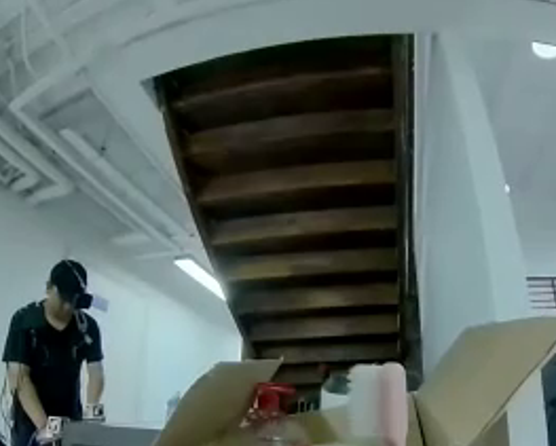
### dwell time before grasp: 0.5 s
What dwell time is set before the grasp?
The dwell time before the grasp is 0.5 s.

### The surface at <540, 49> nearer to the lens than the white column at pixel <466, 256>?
Nope

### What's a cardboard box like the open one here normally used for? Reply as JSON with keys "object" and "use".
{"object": "cardboard box", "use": "packing, storing or shipping items"}

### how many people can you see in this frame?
There is one person in view.

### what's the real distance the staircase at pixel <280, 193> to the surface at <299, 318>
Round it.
1.0 m

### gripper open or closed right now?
Can't tell, gripper not visible

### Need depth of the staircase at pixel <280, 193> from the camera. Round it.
1.9 m

